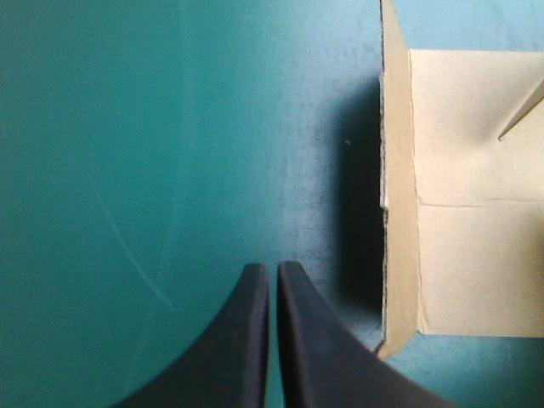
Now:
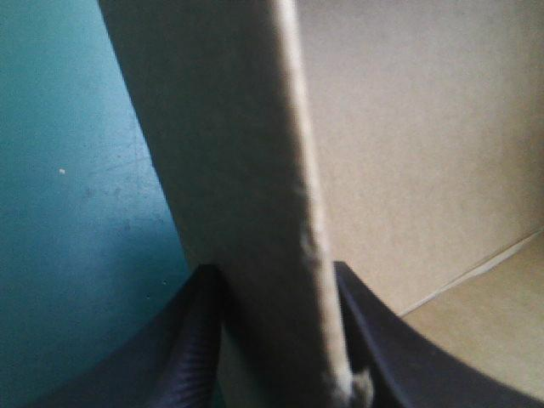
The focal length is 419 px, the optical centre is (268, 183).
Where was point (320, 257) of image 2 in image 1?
moved
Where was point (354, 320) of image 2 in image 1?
on the gripper
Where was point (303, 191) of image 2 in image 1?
moved
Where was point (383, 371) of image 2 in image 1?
on the gripper
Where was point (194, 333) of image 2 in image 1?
on the gripper
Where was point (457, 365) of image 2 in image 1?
on the gripper
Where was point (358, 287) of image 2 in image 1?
on the gripper
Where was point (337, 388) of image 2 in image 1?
moved
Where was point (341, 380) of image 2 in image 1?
moved
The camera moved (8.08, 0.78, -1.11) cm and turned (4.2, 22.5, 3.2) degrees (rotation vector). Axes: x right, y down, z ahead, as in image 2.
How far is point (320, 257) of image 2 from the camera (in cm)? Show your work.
In image 1: it moved, so can't triangulate
Depth ≈ 7.7 cm
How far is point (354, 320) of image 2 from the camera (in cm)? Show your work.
In image 1: it moves with the camera, so can't triangulate
Depth ≈ 8.6 cm
